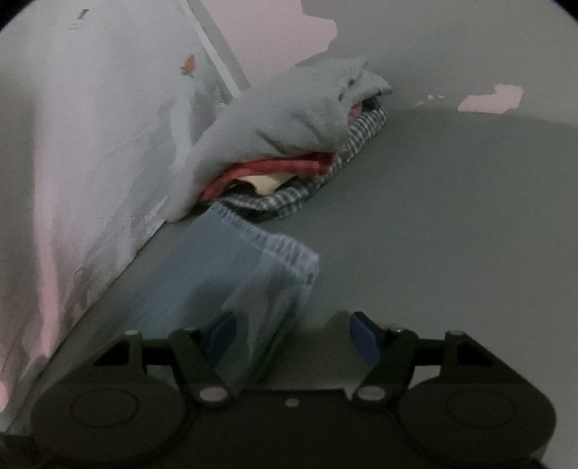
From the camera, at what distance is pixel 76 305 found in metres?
0.357

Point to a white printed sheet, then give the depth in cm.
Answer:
[90, 144], 32.8 cm

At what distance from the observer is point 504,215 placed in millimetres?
178

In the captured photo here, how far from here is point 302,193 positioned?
0.295 m

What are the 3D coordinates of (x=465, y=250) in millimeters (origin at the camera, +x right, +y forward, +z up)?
(131, 178, 0)

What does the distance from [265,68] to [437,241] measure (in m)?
0.501

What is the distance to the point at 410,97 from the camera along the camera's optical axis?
0.346m

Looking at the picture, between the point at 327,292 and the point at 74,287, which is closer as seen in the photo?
the point at 327,292

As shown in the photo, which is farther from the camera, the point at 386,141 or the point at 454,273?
the point at 386,141

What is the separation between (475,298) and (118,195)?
1.630 feet

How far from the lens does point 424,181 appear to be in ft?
0.828

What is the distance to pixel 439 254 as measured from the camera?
0.613 feet

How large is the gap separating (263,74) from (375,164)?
1.197ft

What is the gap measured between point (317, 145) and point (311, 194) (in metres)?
0.080

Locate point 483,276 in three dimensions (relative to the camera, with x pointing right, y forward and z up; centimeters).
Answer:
(13.3, 15.6, -1.9)

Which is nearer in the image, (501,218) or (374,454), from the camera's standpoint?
(374,454)

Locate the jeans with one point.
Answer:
(252, 267)

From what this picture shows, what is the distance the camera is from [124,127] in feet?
1.191

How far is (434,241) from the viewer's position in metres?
0.197
